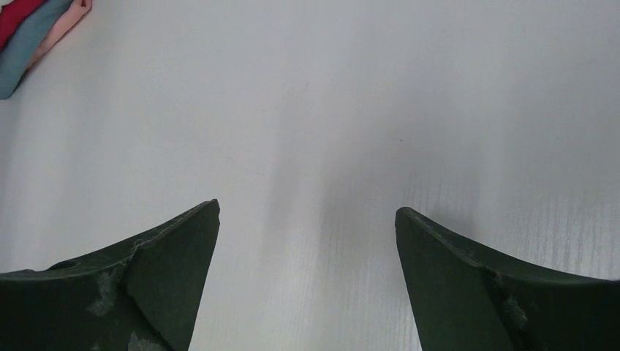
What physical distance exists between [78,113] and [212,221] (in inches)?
15.71

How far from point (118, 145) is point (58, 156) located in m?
0.135

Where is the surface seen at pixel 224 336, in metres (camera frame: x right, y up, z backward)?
(-0.072, -0.132, -0.260)

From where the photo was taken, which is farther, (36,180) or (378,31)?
(36,180)

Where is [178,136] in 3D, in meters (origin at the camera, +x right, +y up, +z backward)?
(-0.135, 0.041, -0.320)

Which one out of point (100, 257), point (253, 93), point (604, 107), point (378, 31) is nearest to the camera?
point (100, 257)

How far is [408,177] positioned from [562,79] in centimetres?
10.1

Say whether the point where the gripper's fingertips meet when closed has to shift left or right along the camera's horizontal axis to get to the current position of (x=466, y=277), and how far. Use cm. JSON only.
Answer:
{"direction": "right", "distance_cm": 4.4}

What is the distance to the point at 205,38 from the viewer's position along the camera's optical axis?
32.3cm

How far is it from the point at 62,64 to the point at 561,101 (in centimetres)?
59.3

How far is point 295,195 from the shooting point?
0.247 meters

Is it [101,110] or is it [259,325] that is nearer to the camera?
[259,325]

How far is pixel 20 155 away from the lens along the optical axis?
0.482 meters

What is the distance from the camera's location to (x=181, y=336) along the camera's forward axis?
10.9 centimetres

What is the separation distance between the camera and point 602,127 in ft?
0.546

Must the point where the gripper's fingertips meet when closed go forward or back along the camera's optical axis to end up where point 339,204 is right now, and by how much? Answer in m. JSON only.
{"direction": "forward", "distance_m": 0.080}

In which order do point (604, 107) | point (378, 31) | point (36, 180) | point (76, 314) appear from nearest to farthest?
point (76, 314) → point (604, 107) → point (378, 31) → point (36, 180)

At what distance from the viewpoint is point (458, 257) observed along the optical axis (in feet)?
0.285

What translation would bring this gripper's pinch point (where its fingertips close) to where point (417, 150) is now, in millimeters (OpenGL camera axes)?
(73, 34, -59)

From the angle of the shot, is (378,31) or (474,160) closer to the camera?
(474,160)

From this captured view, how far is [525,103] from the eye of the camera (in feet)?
0.604

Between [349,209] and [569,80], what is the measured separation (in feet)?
0.491

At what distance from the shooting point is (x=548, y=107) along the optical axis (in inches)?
7.03

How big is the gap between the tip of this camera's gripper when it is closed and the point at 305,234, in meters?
0.093

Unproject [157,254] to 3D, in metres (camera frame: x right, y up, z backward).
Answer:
(-0.045, -0.023, -0.091)

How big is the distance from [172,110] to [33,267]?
30.8 centimetres

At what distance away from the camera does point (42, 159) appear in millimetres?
448
